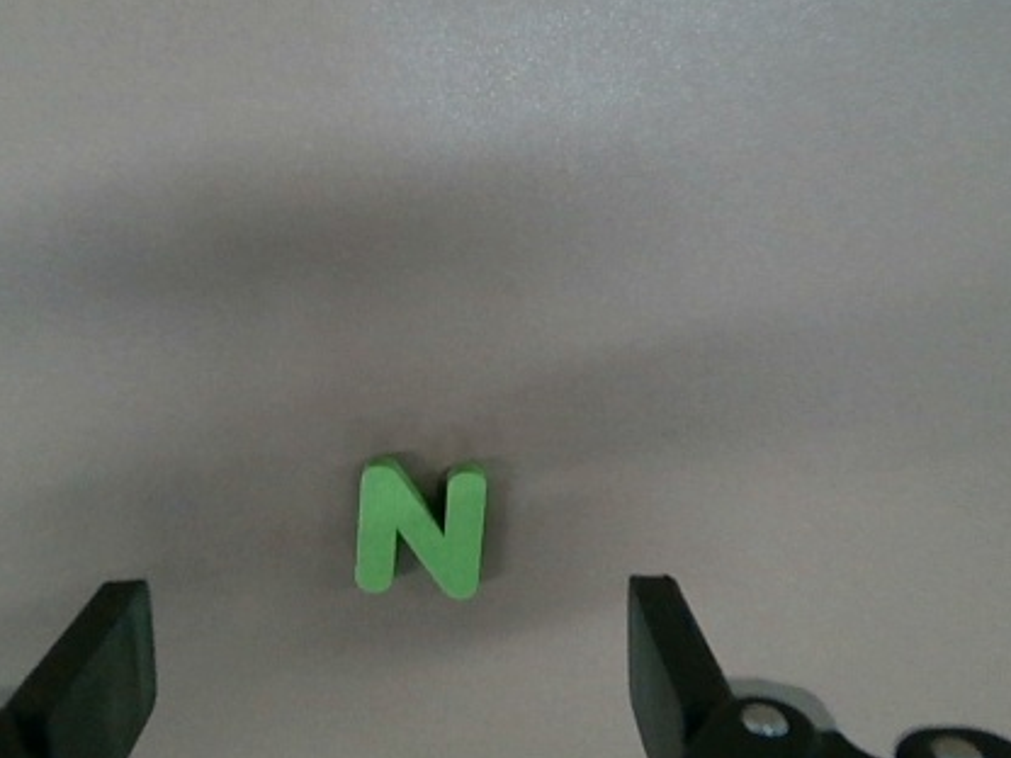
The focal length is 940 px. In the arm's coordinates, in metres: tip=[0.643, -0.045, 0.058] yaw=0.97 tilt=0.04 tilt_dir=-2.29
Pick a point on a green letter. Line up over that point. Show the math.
Green letter: at (394, 513)
Where the gripper would land: (412, 486)
Error right in the image: about -0.004 m
Error up in the image: about -0.006 m
Image right, in the arm's axes = (cos(yaw), sin(yaw)) = (cos(0.97), sin(0.97)) = (0.565, 0.825)
Image up, in the arm's axes = (-sin(yaw), cos(yaw)) = (-0.825, 0.565)
Move = error right * image right + error up * image up = -0.004 * (0.565, 0.825) + (-0.006) * (-0.825, 0.565) = (0.003, -0.007) m
Target = tip + move = (0.643, -0.045) + (0.003, -0.007) = (0.646, -0.052) m
Distance to move = sqrt(0.003^2 + (-0.007)^2) = 0.008 m
Lined up before the move (within 0.02 m)? 0.008 < 0.02, so yes
